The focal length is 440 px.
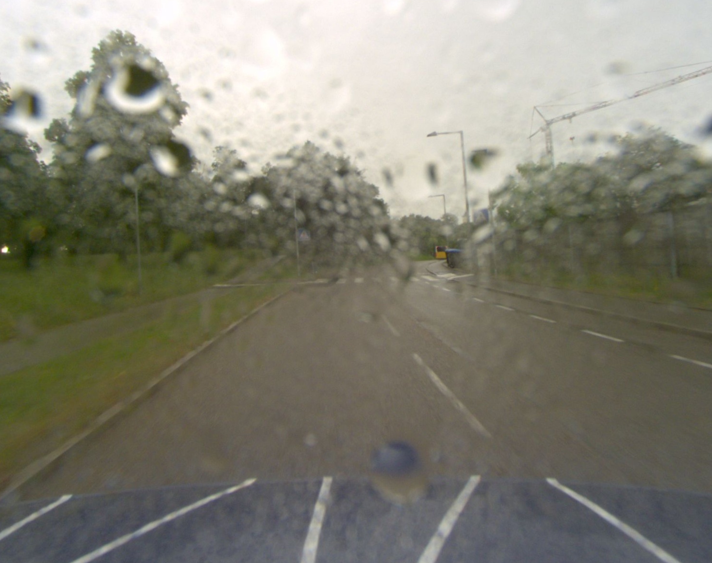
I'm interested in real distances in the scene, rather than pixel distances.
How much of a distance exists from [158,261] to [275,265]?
33.9 feet

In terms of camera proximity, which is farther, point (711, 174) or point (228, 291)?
point (228, 291)

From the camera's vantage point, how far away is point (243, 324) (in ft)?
33.6

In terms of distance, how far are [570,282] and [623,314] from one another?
610 centimetres

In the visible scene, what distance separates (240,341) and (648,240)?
12346mm

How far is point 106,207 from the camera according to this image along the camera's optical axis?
1022 inches

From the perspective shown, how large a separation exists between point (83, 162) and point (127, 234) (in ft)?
15.9

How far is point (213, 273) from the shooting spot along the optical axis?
91.3 ft

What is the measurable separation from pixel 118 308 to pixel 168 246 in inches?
1371

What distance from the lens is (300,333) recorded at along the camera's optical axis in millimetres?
9477

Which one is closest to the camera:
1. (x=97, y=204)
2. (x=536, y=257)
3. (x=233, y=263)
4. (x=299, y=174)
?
(x=536, y=257)

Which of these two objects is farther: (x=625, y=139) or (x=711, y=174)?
(x=625, y=139)

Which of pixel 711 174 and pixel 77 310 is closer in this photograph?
pixel 77 310

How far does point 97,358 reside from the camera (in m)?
7.05

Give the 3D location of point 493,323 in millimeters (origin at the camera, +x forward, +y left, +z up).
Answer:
(10259, -3076, -940)

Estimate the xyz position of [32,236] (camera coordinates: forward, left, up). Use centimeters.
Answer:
(4313, 3397, 463)

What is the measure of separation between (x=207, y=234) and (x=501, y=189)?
31124 mm

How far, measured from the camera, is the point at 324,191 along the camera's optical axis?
42.1 meters

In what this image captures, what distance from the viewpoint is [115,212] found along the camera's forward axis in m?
27.0

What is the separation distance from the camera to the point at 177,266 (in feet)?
97.9

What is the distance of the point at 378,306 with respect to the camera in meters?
13.5

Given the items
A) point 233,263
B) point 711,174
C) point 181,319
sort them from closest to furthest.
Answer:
point 181,319 → point 711,174 → point 233,263

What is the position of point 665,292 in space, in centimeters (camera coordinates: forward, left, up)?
(1219, -814, -25)
